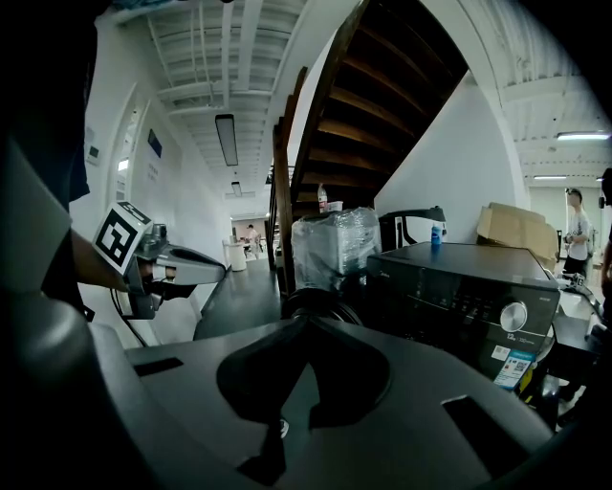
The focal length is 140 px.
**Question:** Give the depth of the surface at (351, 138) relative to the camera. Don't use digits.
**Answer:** one hundred ten centimetres

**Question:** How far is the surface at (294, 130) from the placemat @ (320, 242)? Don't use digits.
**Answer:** not found

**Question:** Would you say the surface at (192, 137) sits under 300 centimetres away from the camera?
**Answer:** yes

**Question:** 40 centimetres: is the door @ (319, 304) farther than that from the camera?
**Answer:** yes

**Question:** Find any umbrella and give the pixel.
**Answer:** not in the image

